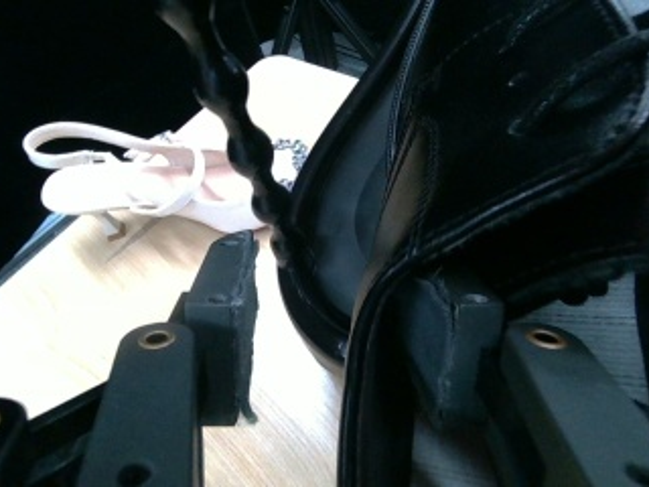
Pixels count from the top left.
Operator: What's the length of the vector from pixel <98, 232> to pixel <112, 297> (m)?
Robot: 0.077 m
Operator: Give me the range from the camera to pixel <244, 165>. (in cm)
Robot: 14.5 cm
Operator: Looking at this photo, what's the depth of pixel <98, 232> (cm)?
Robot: 38.5 cm
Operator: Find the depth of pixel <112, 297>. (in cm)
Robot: 34.2 cm
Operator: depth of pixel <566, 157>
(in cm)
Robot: 7.7 cm
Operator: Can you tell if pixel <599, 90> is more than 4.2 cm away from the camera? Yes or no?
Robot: yes
